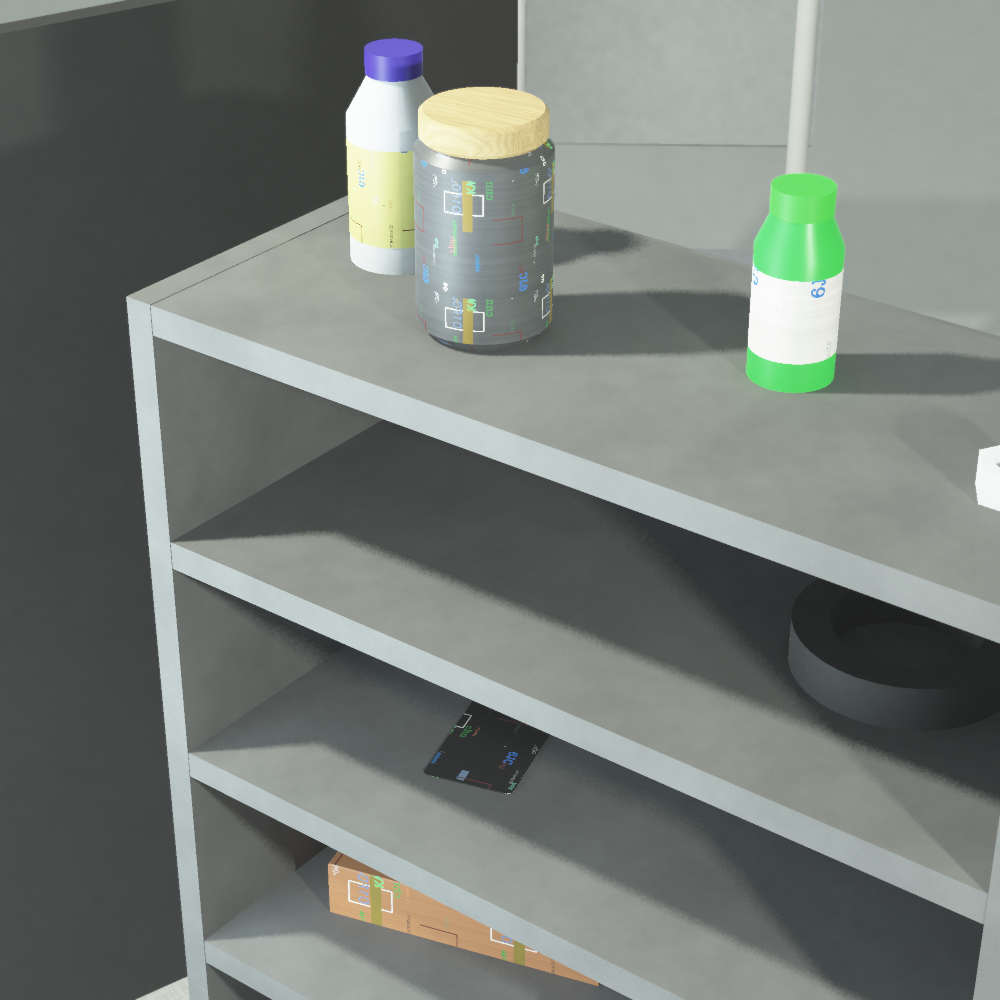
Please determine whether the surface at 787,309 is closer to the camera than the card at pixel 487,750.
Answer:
Yes
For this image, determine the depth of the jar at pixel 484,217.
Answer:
Approximately 103.3 centimeters
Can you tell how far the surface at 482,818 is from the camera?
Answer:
Approximately 120.6 centimeters
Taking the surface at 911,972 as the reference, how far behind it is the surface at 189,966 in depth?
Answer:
Approximately 25.1 centimeters
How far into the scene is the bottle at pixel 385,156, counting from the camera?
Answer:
Approximately 112.1 centimeters
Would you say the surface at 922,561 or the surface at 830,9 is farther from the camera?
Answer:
The surface at 830,9
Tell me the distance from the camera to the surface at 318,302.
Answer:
Approximately 112.3 centimeters
